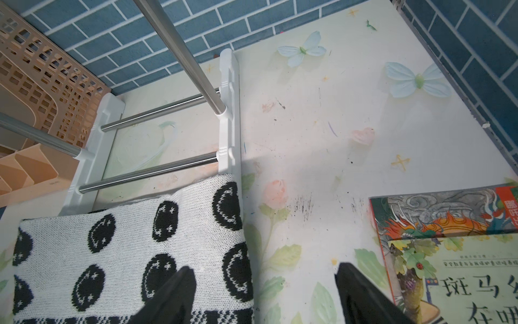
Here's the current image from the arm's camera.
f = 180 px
Ignoring the half of the frame that the scarf near 126,243 is in, which half remains to look at, right or left?
[A] left
[B] right
Answer: [B] right
Keeping the picture book near 448,253 visible while masking the scarf near 126,243, from which side of the image should a card slide in: right or left?
[A] left
[B] right
Answer: [A] left
Which side of the image, left or right, is nearer to the picture book near 448,253?
[A] left
[B] right
Answer: [B] right
